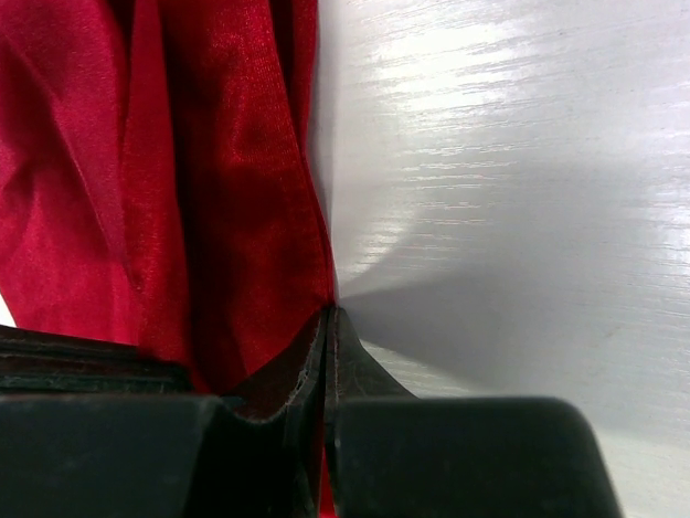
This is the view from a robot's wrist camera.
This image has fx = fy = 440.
Quick one: how much further out is the spot at [351, 223] than the spot at [432, 85] in cm? Leave out the unit.

2.6

How far into the scene is the spot at [602, 183], counting from the camera in cm? Leave out the unit.

9.8

I'd like the distance from the camera to the spot at [670, 129]. Report lengths in cm. Leave out the unit.

8.9

Let me know the depth of the spot at [434, 73]. Report lengths in cm. Leave out the unit.

10.6

Let me know the depth of the spot at [615, 189]. Report lengths in cm. Leave out the unit.

9.8

What's the spatial distance between the spot at [615, 189] and the spot at [602, 183] in cm? Leave out the unit.

0.3

depth from camera for the spot at [612, 409]
Report lengths in cm. Leave out the unit.

11.7

Taking depth into account, what's the distance between the spot at [351, 223] and the spot at [670, 129] in cm? Leave out the unit.

8.1

